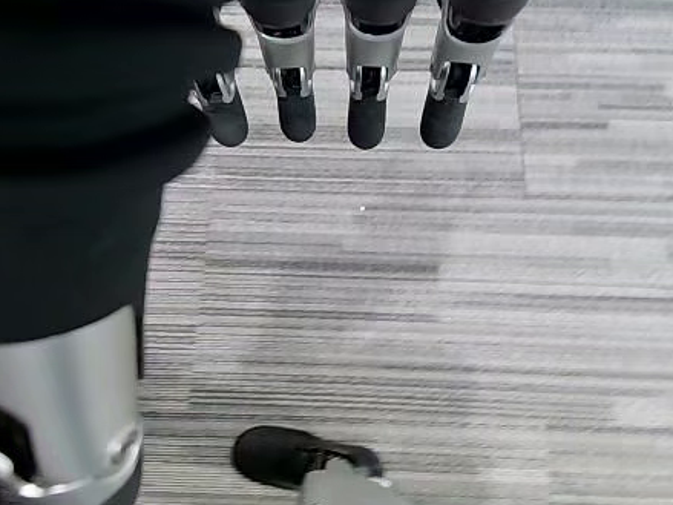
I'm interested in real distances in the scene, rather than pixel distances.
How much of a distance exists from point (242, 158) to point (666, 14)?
0.67 meters

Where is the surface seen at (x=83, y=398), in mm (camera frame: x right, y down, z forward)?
(-33, 19, 63)

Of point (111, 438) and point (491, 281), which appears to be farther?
point (491, 281)

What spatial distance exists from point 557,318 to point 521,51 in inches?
15.57

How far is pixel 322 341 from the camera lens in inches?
24.17

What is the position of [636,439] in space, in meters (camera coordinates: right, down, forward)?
(0.352, 0.219, 0.575)

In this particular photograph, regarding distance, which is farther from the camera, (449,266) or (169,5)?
(449,266)

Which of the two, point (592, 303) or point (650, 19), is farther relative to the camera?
point (650, 19)

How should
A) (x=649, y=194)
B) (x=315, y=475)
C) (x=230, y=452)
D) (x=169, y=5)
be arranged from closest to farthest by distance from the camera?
(x=169, y=5) → (x=315, y=475) → (x=230, y=452) → (x=649, y=194)

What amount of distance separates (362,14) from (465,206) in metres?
0.57

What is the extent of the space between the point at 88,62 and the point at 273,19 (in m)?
0.10

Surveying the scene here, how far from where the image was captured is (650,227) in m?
0.64

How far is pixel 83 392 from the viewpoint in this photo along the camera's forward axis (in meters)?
0.06

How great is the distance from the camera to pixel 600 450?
572 mm

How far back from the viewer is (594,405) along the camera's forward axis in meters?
0.59

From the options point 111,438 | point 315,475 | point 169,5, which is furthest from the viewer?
point 315,475

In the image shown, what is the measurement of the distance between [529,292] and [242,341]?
373 millimetres

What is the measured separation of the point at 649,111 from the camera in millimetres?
690

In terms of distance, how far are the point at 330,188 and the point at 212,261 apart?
0.19 metres

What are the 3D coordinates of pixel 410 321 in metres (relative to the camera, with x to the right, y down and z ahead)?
(0.094, 0.089, 0.618)

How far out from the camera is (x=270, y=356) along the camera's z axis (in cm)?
61.1

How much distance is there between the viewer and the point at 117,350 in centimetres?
6.6

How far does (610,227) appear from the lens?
0.64 metres
